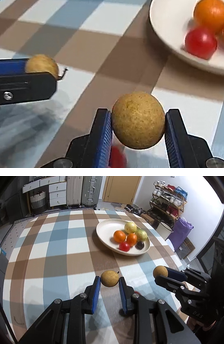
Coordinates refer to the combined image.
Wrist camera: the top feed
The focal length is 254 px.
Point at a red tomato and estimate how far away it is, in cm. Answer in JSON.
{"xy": [201, 43], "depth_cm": 22.9}
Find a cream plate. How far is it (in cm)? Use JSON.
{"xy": [167, 13], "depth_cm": 29.8}
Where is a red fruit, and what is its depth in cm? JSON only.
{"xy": [115, 166], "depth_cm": 15.7}
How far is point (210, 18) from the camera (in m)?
0.250
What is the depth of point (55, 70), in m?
0.176
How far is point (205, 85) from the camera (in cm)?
22.5
